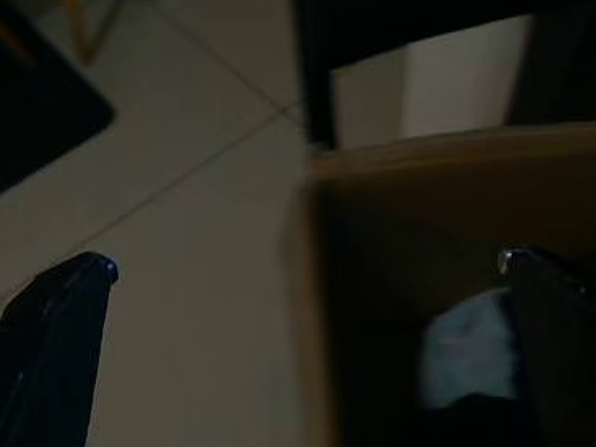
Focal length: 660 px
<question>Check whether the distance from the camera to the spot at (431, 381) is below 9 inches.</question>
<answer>No</answer>
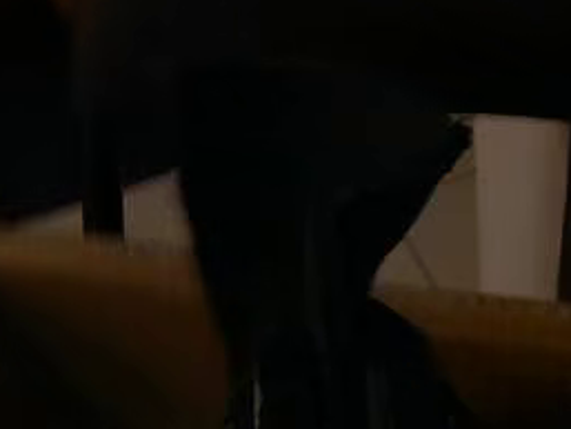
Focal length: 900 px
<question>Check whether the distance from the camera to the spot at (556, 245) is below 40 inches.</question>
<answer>Yes</answer>
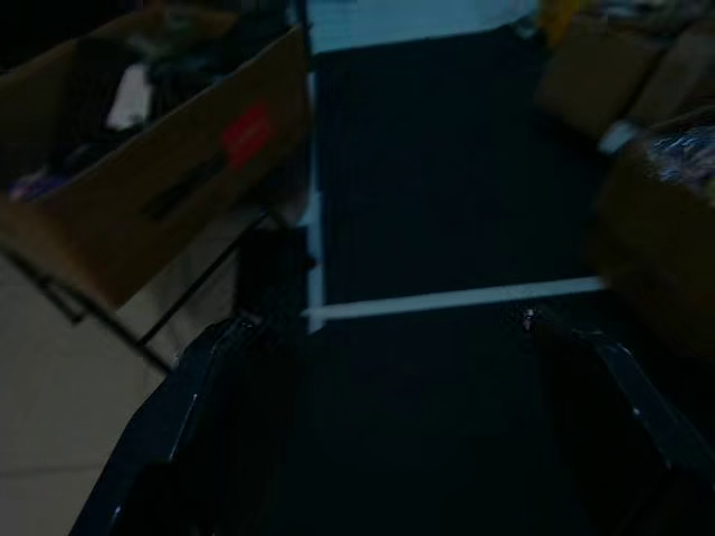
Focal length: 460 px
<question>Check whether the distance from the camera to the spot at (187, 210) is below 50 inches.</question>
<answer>Yes</answer>
